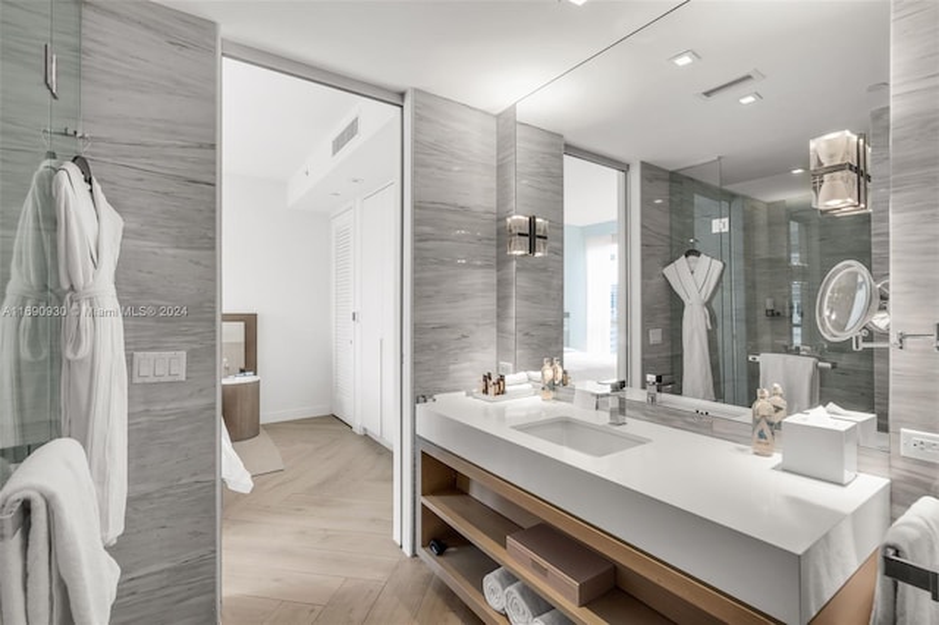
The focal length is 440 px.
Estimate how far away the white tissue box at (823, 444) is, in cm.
125.1
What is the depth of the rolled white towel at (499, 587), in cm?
177.5
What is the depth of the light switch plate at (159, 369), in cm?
172.3
